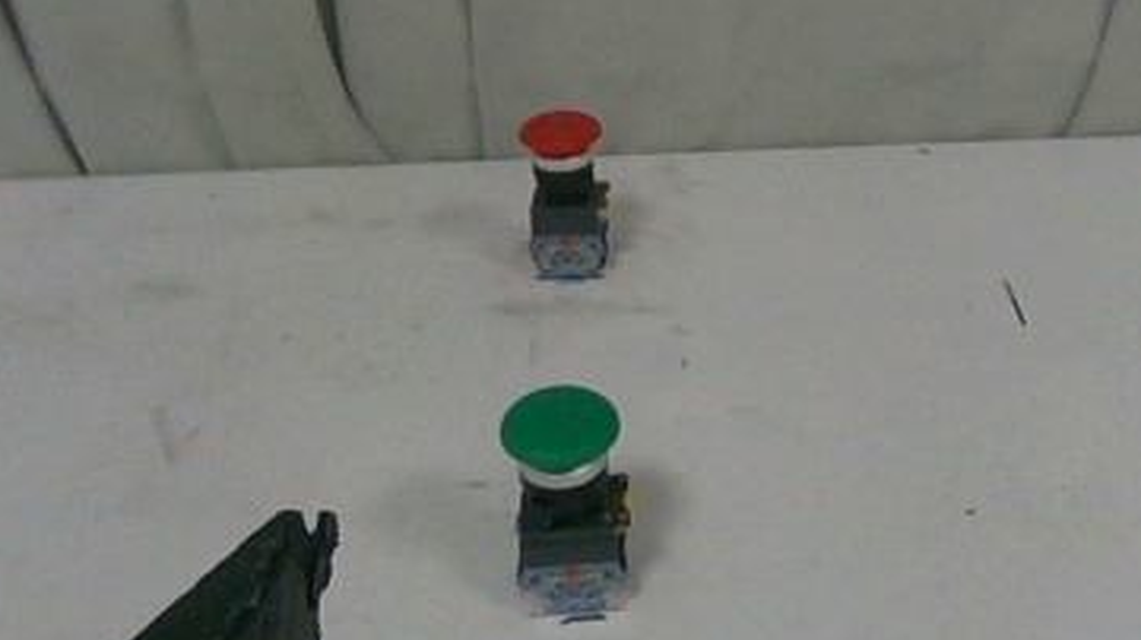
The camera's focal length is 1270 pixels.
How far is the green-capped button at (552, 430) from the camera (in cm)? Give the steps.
True size ~ 3.7 cm
Edges: (506, 446), (617, 409)
Size in pixels = sqrt((617 - 506)**2 + (446 - 409)**2) = 117 px
Depth = focal length * true size / size in pixels = 1270 * 3.7 / 117 = 40.2 cm
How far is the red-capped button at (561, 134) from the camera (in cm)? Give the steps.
True size ~ 3.6 cm
Edges: (521, 134), (600, 134)
Size in pixels = 600 - 521 = 79 px
Depth = focal length * true size / size in pixels = 1270 * 3.6 / 79 = 57.9 cm
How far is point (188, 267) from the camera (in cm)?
62.9
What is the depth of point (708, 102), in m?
0.70
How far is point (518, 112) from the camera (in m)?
0.70
